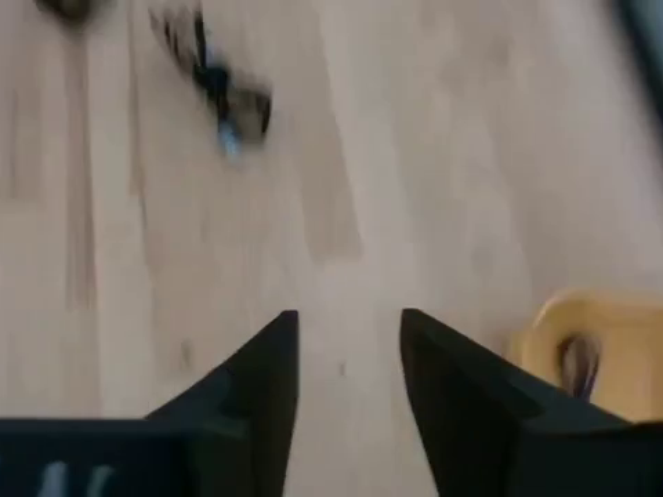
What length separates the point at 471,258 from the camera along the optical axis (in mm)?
402

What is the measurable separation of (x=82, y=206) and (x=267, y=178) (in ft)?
0.568

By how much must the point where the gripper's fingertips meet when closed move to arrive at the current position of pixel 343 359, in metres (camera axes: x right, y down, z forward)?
(0.006, 0.074, 0.262)

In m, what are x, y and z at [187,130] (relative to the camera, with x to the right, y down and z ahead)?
(-0.140, -0.114, 0.420)

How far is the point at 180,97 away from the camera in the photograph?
42.9 cm

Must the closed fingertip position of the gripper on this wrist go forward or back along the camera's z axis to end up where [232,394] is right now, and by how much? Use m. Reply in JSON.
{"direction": "back", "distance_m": 0.047}

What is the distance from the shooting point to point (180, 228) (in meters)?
0.393

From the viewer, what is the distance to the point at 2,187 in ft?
1.292

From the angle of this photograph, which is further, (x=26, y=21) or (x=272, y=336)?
(x=26, y=21)

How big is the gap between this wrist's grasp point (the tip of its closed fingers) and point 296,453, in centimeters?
28.2

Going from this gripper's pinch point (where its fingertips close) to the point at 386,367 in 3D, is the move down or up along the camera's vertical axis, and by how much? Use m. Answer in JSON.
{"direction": "down", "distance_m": 0.081}

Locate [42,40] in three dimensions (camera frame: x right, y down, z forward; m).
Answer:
(-0.301, -0.216, 0.437)

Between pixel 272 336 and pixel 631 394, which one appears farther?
pixel 631 394

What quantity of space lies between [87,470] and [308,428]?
0.346 metres

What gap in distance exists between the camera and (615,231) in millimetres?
417

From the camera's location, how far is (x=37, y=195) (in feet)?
1.291

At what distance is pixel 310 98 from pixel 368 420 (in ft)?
0.988

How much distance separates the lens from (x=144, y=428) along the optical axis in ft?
0.109

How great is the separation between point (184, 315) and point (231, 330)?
0.043 metres

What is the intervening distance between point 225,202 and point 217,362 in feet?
0.470

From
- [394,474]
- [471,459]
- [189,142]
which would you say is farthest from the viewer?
[189,142]

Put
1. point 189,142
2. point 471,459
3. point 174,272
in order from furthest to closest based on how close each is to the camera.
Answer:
point 189,142 → point 174,272 → point 471,459

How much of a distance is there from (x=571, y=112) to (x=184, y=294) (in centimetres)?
40.8

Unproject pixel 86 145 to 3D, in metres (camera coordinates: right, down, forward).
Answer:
(-0.236, -0.099, 0.410)

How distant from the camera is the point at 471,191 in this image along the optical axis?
16.55 inches

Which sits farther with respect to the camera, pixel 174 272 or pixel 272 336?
pixel 174 272

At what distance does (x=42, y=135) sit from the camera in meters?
0.409
